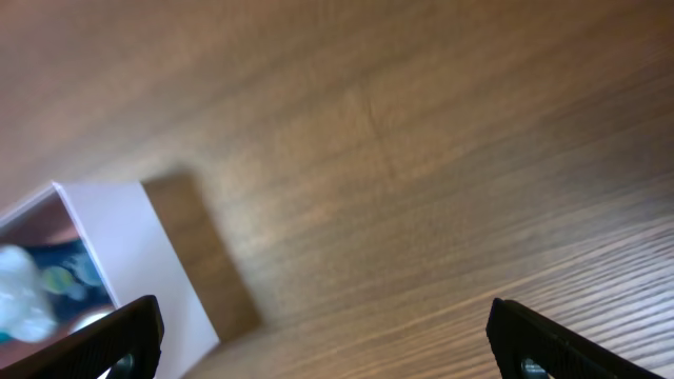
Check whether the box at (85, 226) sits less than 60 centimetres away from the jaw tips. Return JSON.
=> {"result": true}
